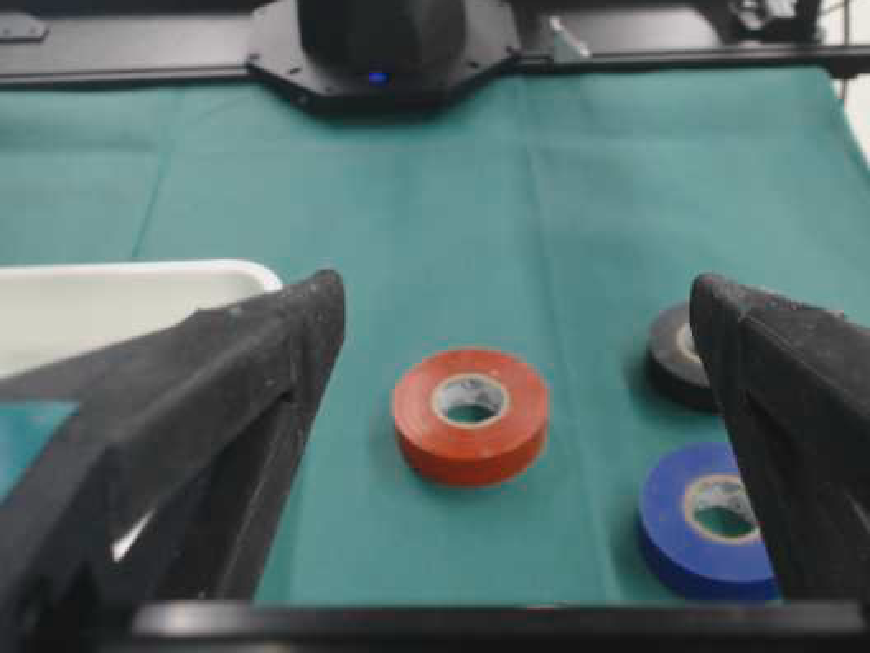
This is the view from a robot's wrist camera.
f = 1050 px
the blue tape roll located at (701,538) / the red tape roll located at (470,409) distance = 13.9 centimeters
width across the red tape roll located at (470,409) = 7.3 centimeters
distant one of the red tape roll located at (470,409), the blue tape roll located at (701,538) = the red tape roll
